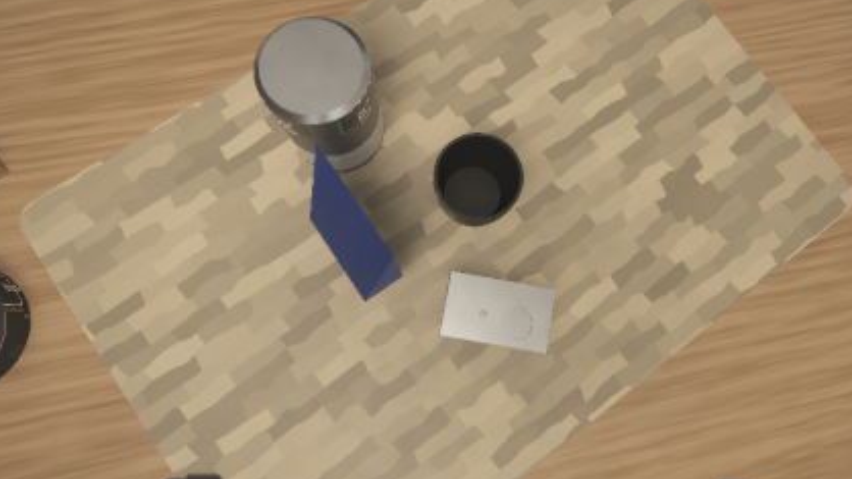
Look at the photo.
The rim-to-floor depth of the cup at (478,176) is 5.8cm.
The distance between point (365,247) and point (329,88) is 9.2cm.
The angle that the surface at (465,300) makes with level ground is 0°.
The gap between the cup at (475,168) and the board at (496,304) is 3.3cm.
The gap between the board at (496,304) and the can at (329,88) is 10.2cm.
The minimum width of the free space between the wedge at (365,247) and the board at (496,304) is 3.3cm.
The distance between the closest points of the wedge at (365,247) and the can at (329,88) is 1.6cm.
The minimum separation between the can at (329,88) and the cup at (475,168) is 4.8cm.
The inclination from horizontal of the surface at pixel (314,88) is 0°.
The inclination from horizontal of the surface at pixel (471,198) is 0°.
